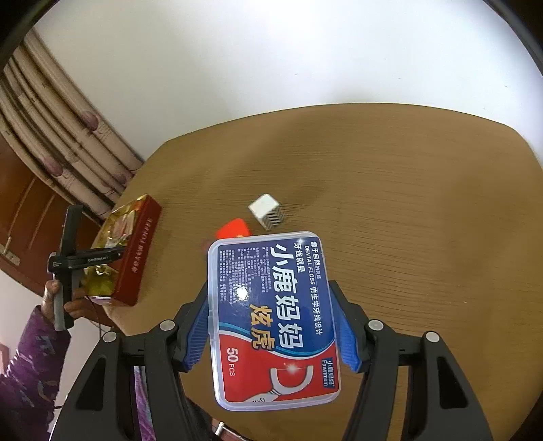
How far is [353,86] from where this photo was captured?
31.8cm

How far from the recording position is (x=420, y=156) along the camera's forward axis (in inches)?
8.83

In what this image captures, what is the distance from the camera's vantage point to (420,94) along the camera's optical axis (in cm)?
25.2

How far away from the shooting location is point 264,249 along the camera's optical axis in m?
0.109

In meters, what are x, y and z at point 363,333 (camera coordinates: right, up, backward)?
(0.038, -0.041, -0.070)

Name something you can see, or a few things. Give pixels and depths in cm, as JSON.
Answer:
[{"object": "dental floss box", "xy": [271, 319], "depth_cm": 9.2}, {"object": "counter", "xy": [407, 221], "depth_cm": 19.3}]

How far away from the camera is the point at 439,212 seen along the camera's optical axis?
0.584 ft

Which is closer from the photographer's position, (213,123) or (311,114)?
(311,114)

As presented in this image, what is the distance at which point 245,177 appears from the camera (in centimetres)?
34.2

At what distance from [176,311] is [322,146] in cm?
33.1

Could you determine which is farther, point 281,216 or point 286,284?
point 281,216

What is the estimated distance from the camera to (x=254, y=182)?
1.068 feet

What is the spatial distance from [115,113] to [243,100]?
2.146 feet

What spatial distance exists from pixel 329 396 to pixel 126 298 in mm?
347

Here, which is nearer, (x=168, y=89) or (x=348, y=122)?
(x=348, y=122)

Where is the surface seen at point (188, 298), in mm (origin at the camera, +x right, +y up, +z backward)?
(-105, -91, -256)

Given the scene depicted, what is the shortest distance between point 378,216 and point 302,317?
0.559ft

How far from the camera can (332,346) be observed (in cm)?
8.4
